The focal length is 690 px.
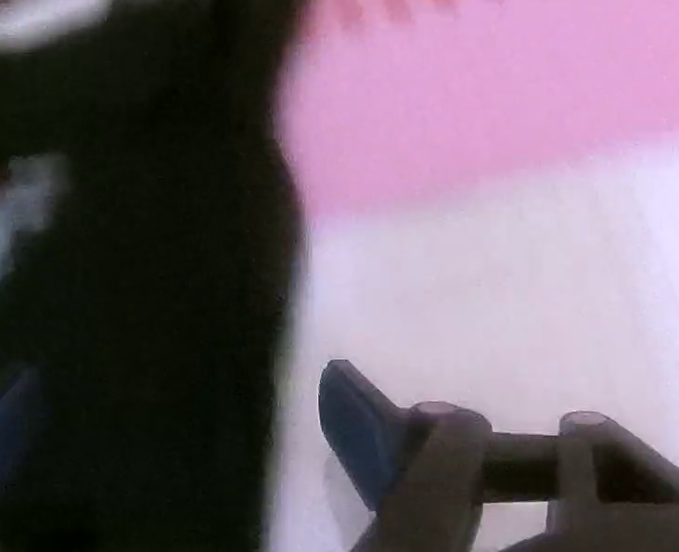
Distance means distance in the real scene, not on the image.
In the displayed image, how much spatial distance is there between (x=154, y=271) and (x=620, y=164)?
17.7cm

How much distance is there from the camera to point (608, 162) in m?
0.240

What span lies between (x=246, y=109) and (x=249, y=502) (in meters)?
0.180

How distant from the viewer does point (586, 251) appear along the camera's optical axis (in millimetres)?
217

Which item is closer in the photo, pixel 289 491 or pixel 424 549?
pixel 424 549

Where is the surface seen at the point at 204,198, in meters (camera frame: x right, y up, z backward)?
(-0.053, 0.030, -0.268)

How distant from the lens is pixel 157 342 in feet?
0.744

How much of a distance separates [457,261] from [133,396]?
11.6cm

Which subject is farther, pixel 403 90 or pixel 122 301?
pixel 403 90

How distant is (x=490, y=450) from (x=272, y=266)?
0.518 ft

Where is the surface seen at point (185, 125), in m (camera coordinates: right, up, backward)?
(-0.071, 0.070, -0.307)

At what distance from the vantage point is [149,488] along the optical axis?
194 millimetres

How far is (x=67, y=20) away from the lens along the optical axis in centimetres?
47.8

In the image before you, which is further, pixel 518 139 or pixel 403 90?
pixel 403 90

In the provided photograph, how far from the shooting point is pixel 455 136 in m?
0.272

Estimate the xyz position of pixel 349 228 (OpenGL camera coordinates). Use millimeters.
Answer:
(4, 17, -254)

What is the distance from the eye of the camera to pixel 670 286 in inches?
7.83

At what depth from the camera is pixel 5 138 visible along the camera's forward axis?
0.367m

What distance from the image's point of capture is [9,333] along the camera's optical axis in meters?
0.247

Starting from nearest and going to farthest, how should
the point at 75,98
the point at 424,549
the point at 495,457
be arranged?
1. the point at 424,549
2. the point at 495,457
3. the point at 75,98

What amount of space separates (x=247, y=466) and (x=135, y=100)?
8.64 inches

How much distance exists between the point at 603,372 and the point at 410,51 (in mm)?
197

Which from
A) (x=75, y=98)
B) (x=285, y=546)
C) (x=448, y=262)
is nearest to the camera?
(x=285, y=546)
